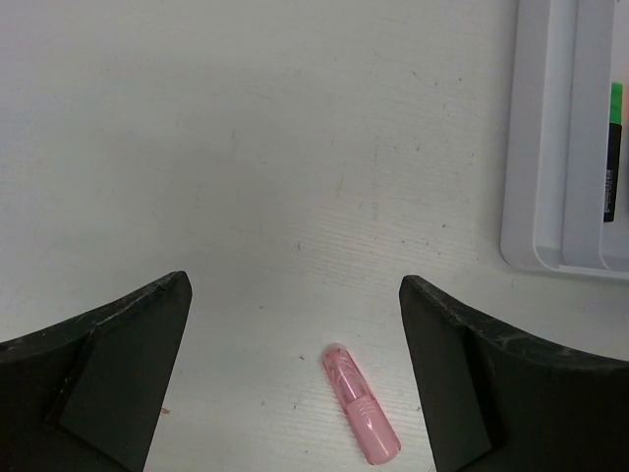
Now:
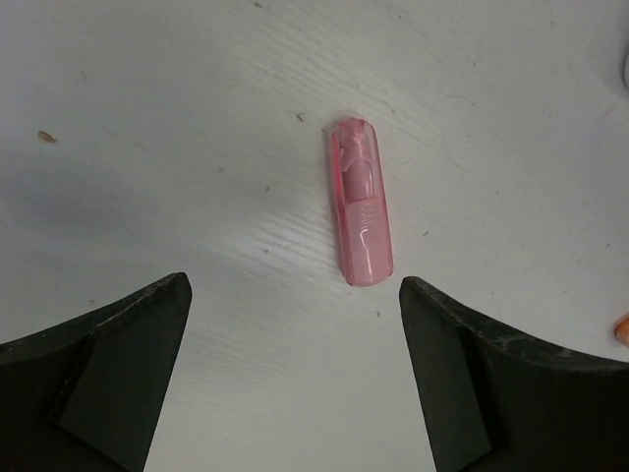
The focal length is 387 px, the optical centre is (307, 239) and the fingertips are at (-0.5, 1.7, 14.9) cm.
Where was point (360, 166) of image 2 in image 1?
[346, 378]
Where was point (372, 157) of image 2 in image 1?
[353, 369]
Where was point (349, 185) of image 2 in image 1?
[344, 391]
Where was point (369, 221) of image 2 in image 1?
[369, 412]
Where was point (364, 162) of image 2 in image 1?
[348, 375]
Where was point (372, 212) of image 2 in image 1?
[369, 405]
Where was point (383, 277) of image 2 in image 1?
[396, 452]
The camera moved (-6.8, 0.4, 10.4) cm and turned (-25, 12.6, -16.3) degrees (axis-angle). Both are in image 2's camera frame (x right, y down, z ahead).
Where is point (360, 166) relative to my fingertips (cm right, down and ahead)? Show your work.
Same point in image 1: (346, 378)
Lens distortion: small
Corrected for the turn = (346, 378) rotated by (25, -12.6, 16.3) degrees = (245, 198)
Parallax in x = 245 − 360 = -115 px
Pixels from centre = 245 − 307 = -62 px
Depth = (focal length × move right − pixels from centre × move ahead) / parallax = (387 × (-6.8) − (-62) × 10.4) / (-115) = (-2631.6 − (-644.8)) / (-115) = -1986.8 / (-115) = 17.3 cm
Right of the camera = (x − centre x) × depth / focal length = (360 − 307) × 17.3 / 387 = 2.4 cm
Down from the camera = (y − centre y) × depth / focal length = (166 − 239) × 17.3 / 387 = -3.3 cm
Offset = (right, down, depth) − fingertips = (2.4, -3.3, 17.3) − (-0.5, 1.7, 14.9) = (2.9, -5.0, 2.4) cm
Between the fingers? no
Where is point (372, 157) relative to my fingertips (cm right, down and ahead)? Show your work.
Same point in image 1: (353, 369)
Lens distortion: small
Corrected for the turn = (353, 369) rotated by (25, -12.6, 16.3) degrees = (254, 192)
Parallax in x = 254 − 372 = -118 px
Pixels from centre = 254 − 307 = -53 px
Depth = (focal length × move right − pixels from centre × move ahead) / parallax = (387 × (-6.8) − (-53) × 10.4) / (-118) = (-2631.6 − (-551.2)) / (-118) = -2080.4 / (-118) = 17.6 cm
Right of the camera = (x − centre x) × depth / focal length = (372 − 307) × 17.6 / 387 = 3.0 cm
Down from the camera = (y − centre y) × depth / focal length = (157 − 239) × 17.6 / 387 = -3.7 cm
Offset = (right, down, depth) − fingertips = (3.0, -3.7, 17.6) − (-0.5, 1.7, 14.9) = (3.5, -5.4, 2.7) cm
Between the fingers? no
